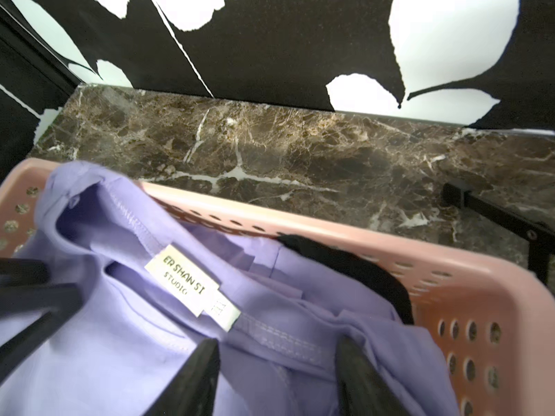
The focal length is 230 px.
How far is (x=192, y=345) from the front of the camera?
0.118 metres

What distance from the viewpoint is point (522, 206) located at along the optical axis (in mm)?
166

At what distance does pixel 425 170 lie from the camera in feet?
0.635

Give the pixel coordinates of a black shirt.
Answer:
(351, 266)

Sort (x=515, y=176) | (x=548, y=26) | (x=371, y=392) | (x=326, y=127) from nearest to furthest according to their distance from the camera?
(x=371, y=392) → (x=548, y=26) → (x=515, y=176) → (x=326, y=127)

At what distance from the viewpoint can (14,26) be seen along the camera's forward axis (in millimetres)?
328

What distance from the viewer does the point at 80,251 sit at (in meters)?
0.134

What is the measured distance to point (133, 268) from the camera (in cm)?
13.0

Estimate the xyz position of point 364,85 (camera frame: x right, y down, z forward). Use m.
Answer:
(0.081, -0.107, 0.221)

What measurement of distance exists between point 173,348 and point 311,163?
17.2cm

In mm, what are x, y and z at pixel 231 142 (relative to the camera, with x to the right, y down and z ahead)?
(-51, -67, 257)

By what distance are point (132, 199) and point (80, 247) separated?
1.60 inches

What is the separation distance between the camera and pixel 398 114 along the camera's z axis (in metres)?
0.229

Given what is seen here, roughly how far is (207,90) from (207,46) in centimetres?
5.5

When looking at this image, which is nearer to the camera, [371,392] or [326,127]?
[371,392]

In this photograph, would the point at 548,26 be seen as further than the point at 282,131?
No

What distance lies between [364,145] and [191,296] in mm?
185

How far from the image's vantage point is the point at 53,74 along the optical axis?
1.228ft

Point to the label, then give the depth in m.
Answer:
(182, 279), 0.118 m
